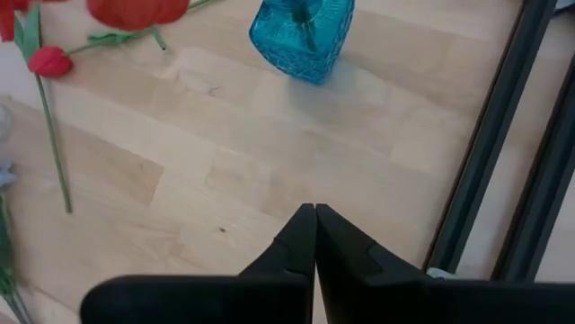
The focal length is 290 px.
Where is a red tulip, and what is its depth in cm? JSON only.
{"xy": [50, 64], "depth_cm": 35.1}
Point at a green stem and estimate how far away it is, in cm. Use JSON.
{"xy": [39, 81], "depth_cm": 37.9}
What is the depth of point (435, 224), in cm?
27.1
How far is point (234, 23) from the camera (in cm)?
33.6
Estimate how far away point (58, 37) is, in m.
0.383
